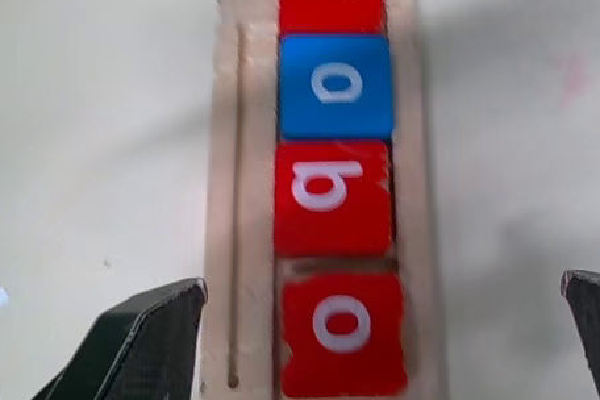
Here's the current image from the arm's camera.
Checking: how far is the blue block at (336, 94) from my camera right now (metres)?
About 0.146 m.
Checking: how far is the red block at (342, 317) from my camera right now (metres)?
About 0.132 m.
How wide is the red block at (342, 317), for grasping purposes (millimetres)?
Maybe 30 mm.
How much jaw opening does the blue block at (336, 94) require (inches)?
Somewhere near 1.3 in.
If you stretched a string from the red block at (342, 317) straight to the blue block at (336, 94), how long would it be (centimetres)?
Best guess: 6.3 cm.
